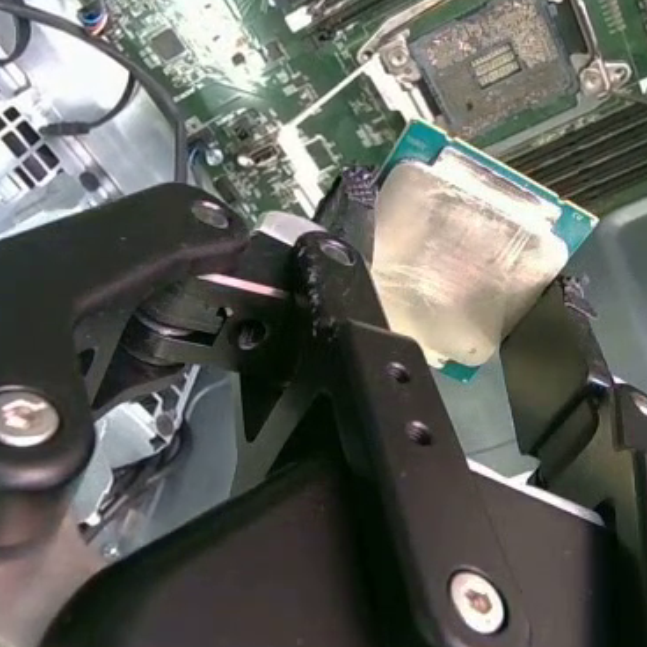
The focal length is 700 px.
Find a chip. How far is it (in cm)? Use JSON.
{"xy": [493, 65], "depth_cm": 29.9}
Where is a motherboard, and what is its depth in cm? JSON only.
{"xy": [568, 27], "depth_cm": 28.8}
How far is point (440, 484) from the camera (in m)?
0.073
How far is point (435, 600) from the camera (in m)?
0.060
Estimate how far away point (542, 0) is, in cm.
28.2
